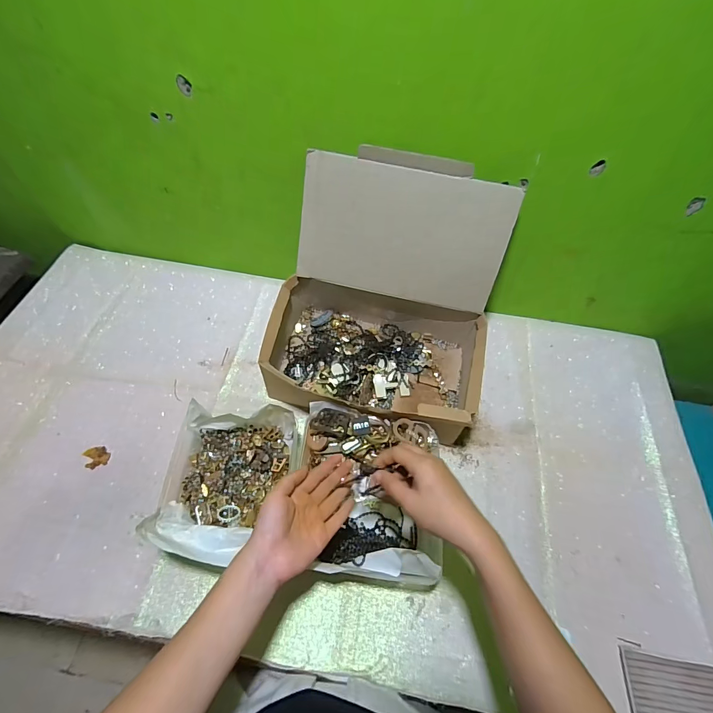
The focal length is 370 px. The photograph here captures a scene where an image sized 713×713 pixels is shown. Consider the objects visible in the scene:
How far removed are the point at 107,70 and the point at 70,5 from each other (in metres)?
0.064

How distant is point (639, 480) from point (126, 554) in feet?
2.452

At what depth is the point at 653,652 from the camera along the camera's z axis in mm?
447

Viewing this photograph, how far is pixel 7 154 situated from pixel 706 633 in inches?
48.09

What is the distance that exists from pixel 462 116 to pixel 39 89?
58.8 cm

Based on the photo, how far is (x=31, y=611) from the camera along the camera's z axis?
45.3 centimetres

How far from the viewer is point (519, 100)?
45.4cm

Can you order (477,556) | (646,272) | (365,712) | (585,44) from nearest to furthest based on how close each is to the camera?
1. (477,556)
2. (365,712)
3. (585,44)
4. (646,272)

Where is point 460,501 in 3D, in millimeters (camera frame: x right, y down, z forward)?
(99, 137, 351)

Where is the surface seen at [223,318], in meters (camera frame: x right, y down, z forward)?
(-0.252, -0.071, 0.702)

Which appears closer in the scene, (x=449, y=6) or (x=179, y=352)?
(x=449, y=6)

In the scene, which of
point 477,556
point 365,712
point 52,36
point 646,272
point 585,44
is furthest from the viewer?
point 646,272

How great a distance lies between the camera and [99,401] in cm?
60.3

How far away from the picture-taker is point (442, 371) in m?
0.658

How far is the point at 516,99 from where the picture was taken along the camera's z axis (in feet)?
1.489

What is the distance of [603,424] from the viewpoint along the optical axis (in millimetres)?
613

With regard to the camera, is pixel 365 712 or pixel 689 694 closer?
pixel 365 712

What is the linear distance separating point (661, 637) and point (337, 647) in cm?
39.7

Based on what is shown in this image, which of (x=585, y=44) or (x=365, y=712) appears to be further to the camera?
(x=585, y=44)

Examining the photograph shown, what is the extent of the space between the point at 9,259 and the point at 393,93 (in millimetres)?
796

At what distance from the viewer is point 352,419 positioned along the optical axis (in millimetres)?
524

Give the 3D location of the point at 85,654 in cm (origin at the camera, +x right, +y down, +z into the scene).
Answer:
(-70.9, 78.0, 97.0)

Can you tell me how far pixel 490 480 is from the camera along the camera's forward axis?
568 mm
